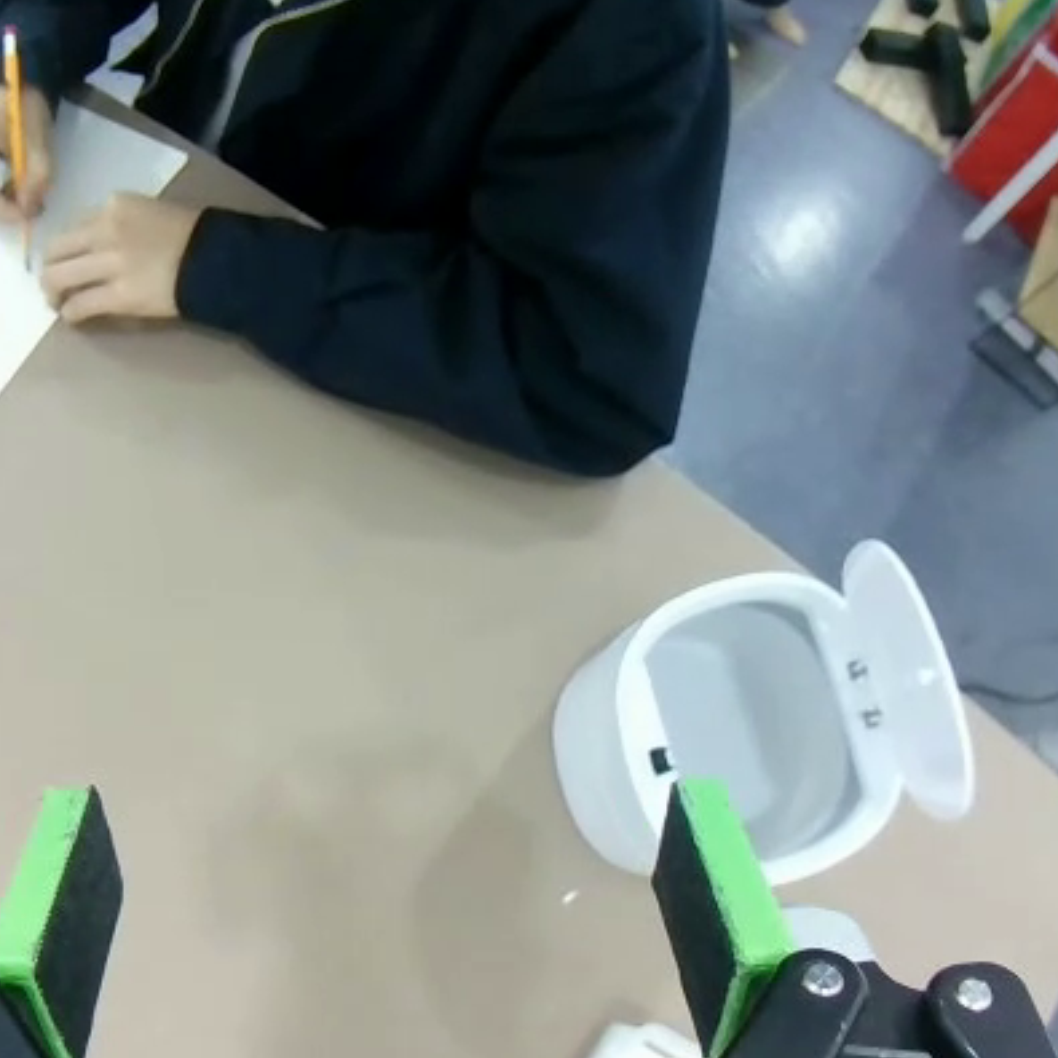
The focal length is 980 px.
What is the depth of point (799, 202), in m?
1.73
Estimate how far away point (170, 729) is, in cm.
50.0
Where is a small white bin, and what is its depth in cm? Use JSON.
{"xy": [778, 687], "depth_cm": 50.1}
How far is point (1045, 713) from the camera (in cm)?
153.2
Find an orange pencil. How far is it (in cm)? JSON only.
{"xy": [9, 38], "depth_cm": 51.5}
